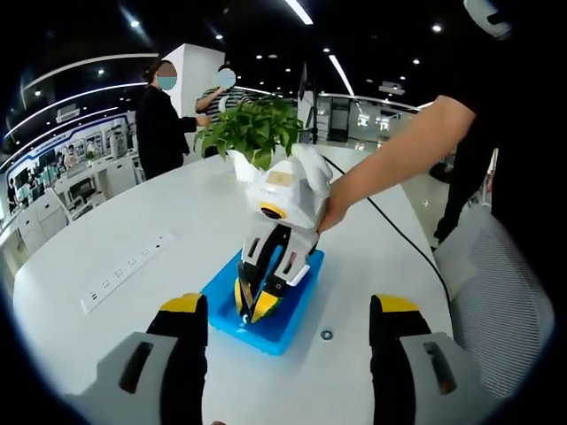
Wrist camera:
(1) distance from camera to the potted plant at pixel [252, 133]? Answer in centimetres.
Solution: Around 57.1 cm
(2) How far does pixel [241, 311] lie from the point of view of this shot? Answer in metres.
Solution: Around 0.197 m
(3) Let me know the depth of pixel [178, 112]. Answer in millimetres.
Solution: Around 2397 mm
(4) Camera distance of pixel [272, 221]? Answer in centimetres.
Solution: Around 22.5 cm
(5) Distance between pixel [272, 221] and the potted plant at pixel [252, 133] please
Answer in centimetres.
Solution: Around 45.2 cm
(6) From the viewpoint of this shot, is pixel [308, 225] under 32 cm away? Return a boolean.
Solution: True
